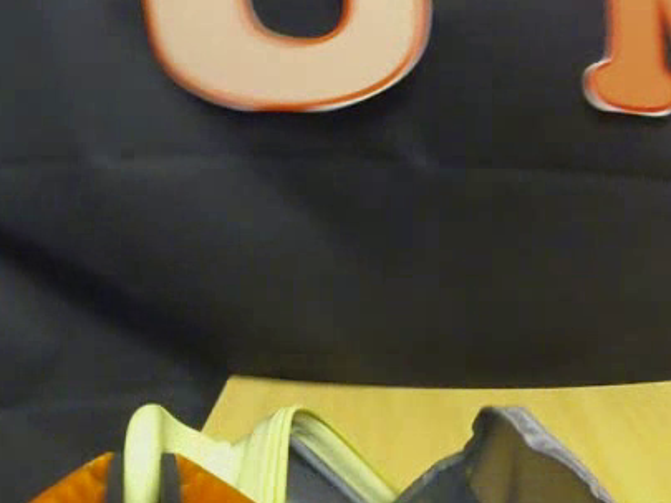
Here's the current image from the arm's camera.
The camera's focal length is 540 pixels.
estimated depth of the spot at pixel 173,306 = 63 centimetres
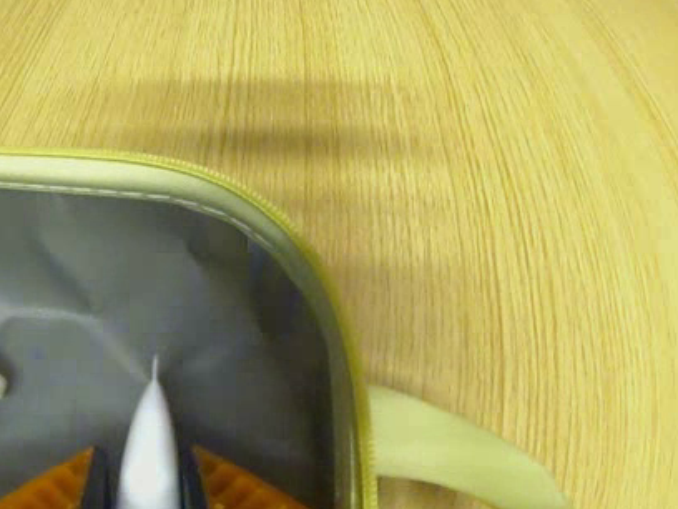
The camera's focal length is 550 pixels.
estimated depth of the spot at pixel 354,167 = 25 centimetres
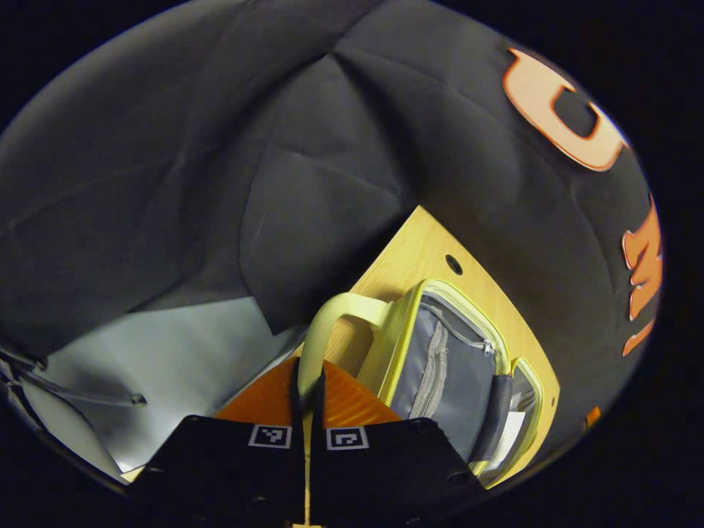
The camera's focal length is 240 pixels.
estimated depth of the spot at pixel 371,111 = 43 centimetres
